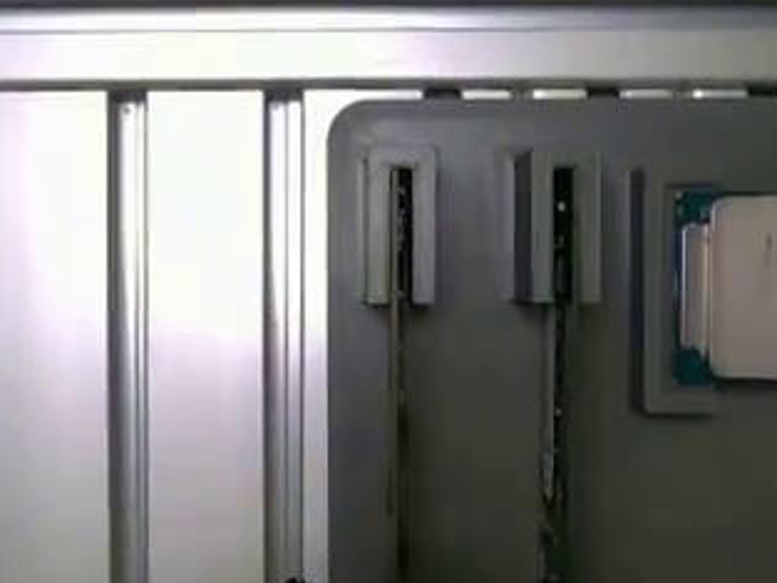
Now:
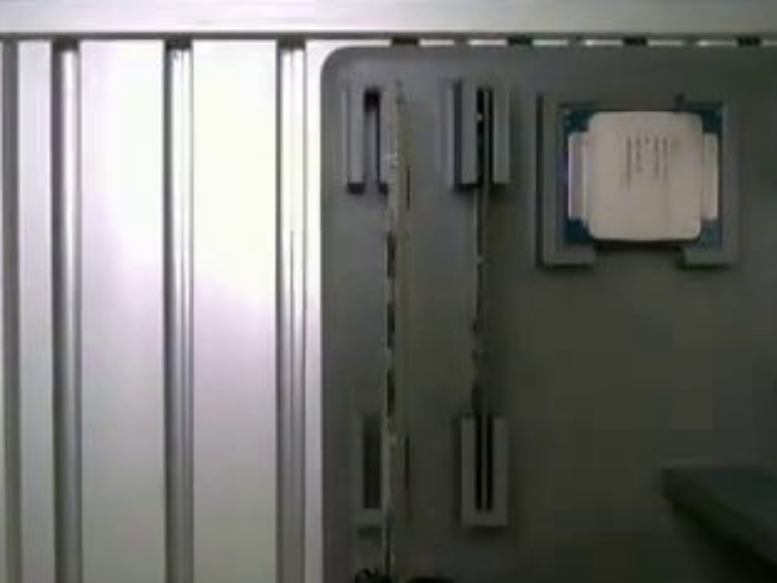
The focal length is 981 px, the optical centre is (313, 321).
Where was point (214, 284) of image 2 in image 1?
[179, 428]
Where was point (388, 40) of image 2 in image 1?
[419, 91]
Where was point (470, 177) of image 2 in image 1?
[543, 292]
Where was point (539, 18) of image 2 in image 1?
[629, 59]
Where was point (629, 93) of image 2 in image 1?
[762, 167]
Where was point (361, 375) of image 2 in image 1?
[383, 563]
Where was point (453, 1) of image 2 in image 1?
[510, 35]
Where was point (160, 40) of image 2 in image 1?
[102, 91]
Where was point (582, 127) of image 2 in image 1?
[700, 218]
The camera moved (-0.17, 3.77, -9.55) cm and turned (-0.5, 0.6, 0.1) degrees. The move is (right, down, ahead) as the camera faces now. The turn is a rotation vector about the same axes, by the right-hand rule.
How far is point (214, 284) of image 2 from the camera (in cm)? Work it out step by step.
In image 1: (179, 428)
Lens distortion: small
Corrected for the turn = (179, 428) rotated by (0.5, -0.6, -0.1) degrees = (169, 420)
Disparity in y = 420 - 284 = 136 px
Pixels from centre = 420 - 321 = 99 px
Depth = (focal length · move down - pixels from centre · move ahead) / disparity = (981 · 3.77 - 99 · (-9.55)) / 136 = (3698.37 - (-945.45)) / 136 = 4643.82 / 136 = 34.1 cm
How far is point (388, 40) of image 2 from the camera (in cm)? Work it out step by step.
In image 1: (419, 91)
Lens distortion: small
Corrected for the turn = (419, 91) rotated by (0.5, -0.6, -0.1) degrees = (408, 82)
Disparity in y = 82 - 40 = 42 px
Pixels from centre = 82 - 321 = -239 px
Depth = (focal length · move down - pixels from centre · move ahead) / disparity = (981 · 3.77 - (-239) · (-9.55)) / 42 = (3698.37 - 2282.45) / 42 = 1415.92 / 42 = 33.7 cm
